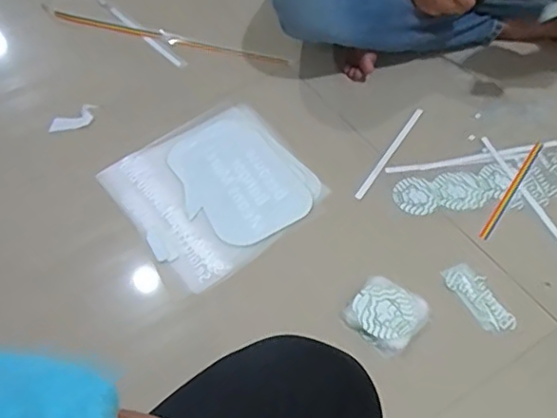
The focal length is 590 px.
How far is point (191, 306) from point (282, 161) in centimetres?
27.5

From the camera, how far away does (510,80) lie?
0.999 metres

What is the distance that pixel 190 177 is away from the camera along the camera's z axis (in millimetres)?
871

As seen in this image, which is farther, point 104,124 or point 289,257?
point 104,124

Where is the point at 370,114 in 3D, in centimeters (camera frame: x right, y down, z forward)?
(14.9, -15.4, 95.6)

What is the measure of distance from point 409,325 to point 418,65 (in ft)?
1.641

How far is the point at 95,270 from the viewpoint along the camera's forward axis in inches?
29.89

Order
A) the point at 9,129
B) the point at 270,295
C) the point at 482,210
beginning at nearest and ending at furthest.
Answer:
the point at 270,295, the point at 482,210, the point at 9,129

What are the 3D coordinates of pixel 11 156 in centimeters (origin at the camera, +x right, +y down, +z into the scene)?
(-42.2, -8.3, 93.2)

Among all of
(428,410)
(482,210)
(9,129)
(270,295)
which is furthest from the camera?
(9,129)

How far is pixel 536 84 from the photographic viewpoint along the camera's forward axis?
991 mm

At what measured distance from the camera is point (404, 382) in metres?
0.672

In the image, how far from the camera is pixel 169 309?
0.756m

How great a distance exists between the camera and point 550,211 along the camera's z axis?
2.723 ft

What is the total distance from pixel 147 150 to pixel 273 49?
1.057ft

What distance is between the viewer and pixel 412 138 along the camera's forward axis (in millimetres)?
926

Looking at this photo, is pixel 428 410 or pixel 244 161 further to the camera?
pixel 244 161

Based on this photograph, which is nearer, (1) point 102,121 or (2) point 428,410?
(2) point 428,410

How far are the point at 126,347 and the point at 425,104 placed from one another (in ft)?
1.955

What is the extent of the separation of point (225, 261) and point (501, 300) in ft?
1.176

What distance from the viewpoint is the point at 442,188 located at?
2.817 feet

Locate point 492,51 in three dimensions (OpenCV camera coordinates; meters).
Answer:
(0.376, -0.276, 1.034)

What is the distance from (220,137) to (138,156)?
0.131 m
